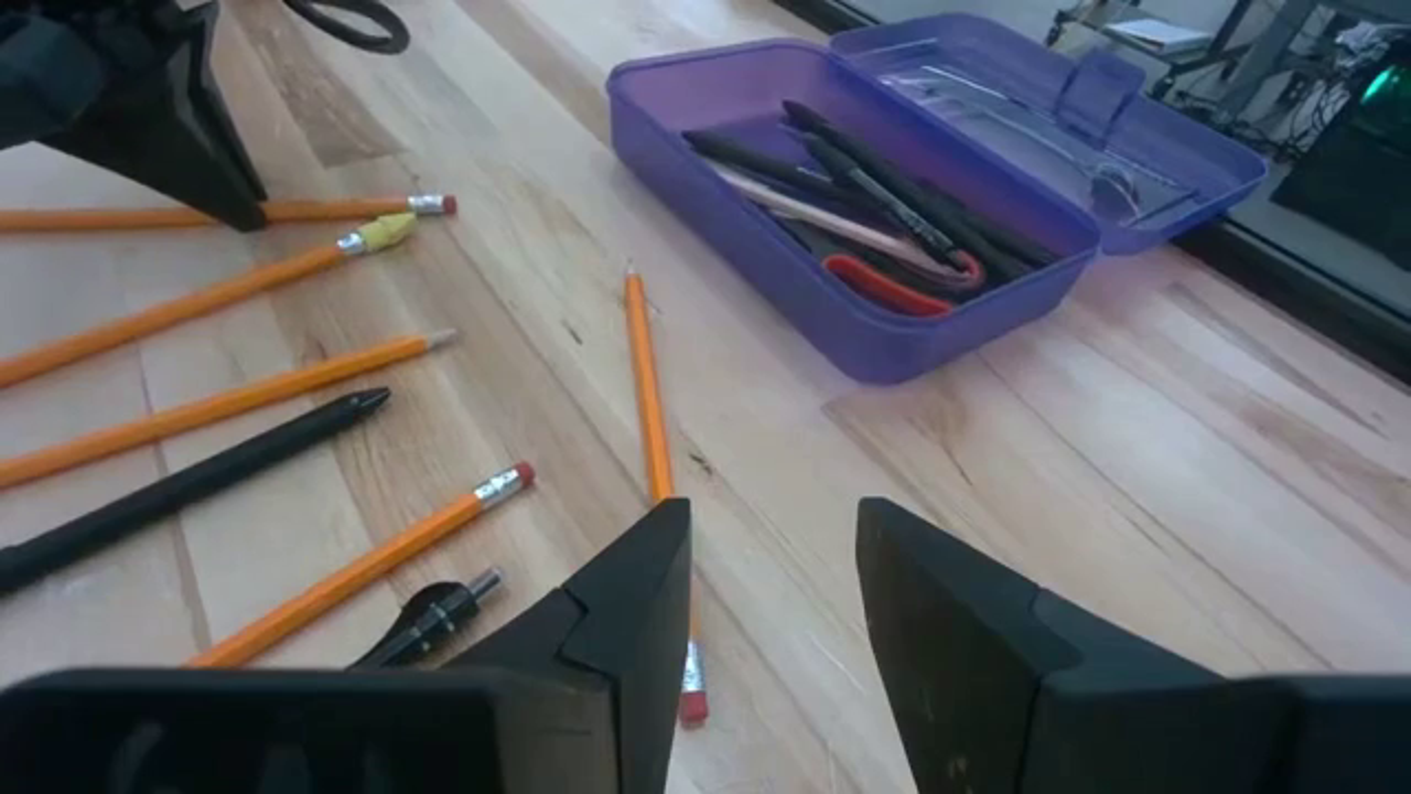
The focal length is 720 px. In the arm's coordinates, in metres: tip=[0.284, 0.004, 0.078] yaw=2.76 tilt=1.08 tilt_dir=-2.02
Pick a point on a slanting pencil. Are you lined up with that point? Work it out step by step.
Slanting pencil: pixel (649, 404)
Where the gripper would land if it went straight down: (703, 727)
Error right in the picture ≈ -0.020 m
Error up in the picture ≈ 0.105 m
Picture right, in the arm's axes = (cos(yaw), sin(yaw)) = (cos(2.76), sin(2.76)) = (-0.928, 0.372)
Picture up, in the arm's axes = (-sin(yaw), cos(yaw)) = (-0.372, -0.928)
Move = error right × picture right + error up × picture up = -0.020 × (-0.928, 0.372) + 0.105 × (-0.372, -0.928) = (-0.020, -0.105) m
Goal = tip + move = (0.284, 0.004) + (-0.020, -0.105) = (0.264, -0.101) m
Distance to move = √((-0.020)² + (-0.105)²) = 0.107 m
Lined up (within 0.02 m)? 0.107 ≥ 0.02, so no
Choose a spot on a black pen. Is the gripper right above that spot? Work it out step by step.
Black pen: pixel (95, 530)
Where the gripper would land if it went straight down: (703, 727)
Error right in the picture ≈ -0.168 m
Error up in the picture ≈ 0.043 m
Picture right, in the arm's axes = (cos(yaw), sin(yaw)) = (cos(2.76), sin(2.76)) = (-0.928, 0.372)
Picture up, in the arm's axes = (-sin(yaw), cos(yaw)) = (-0.372, -0.928)
Move = error right × picture right + error up × picture up = -0.168 × (-0.928, 0.372) + 0.043 × (-0.372, -0.928) = (0.140, -0.102) m
Goal = tip + move = (0.284, 0.004) + (0.140, -0.102) = (0.424, -0.098) m
Distance to move = √(0.140² + (-0.102)²) = 0.173 m
Lined up (within 0.02 m)? 0.173 ≥ 0.02, so no
